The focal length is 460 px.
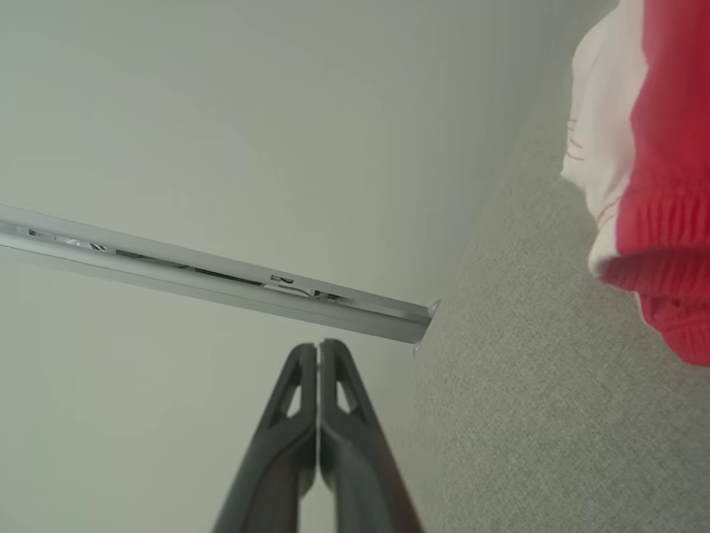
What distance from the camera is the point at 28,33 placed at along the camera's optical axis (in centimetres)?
54.1

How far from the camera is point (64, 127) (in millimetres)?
588

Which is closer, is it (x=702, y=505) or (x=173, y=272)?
(x=702, y=505)

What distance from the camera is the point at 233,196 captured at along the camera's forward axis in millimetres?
648

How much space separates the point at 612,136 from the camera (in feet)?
0.511

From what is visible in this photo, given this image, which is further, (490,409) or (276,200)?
(276,200)

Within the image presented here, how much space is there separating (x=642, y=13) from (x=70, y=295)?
30.10 inches

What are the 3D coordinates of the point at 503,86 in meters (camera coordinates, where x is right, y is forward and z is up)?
(0.184, 0.623, 0.225)

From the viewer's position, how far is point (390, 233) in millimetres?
696

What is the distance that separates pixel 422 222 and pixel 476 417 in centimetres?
42.7

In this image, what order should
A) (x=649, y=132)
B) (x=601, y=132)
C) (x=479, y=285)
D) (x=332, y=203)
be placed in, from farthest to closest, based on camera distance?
(x=332, y=203)
(x=479, y=285)
(x=601, y=132)
(x=649, y=132)

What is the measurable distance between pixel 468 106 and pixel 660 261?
1.751ft

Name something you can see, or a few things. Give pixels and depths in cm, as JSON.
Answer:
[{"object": "grey table", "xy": [604, 502], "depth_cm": 18.8}]

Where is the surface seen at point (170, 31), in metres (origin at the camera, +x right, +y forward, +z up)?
(-0.221, 0.557, 0.280)

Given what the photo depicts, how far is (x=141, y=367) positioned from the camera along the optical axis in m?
0.750

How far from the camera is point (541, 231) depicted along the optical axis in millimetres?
298

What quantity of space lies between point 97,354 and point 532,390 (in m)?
0.722

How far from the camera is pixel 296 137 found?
24.51 inches
